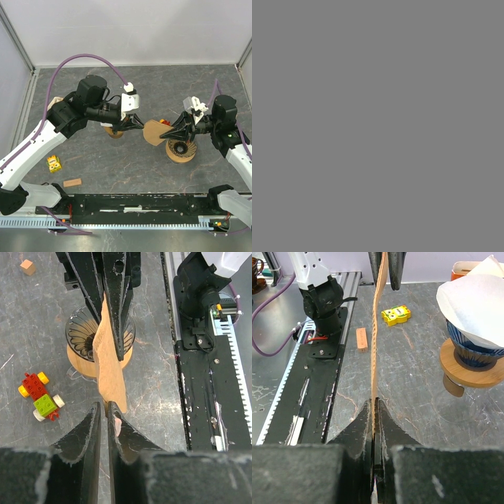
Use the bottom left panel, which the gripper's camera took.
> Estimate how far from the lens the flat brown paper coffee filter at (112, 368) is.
The camera is 16.3 cm from the flat brown paper coffee filter at (112, 368).
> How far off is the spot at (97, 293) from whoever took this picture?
The depth is 18.4 cm.
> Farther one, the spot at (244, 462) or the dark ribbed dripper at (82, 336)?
The more distant is the dark ribbed dripper at (82, 336).
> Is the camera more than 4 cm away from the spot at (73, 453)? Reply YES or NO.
YES.
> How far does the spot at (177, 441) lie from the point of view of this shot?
45.3 cm, roughly.
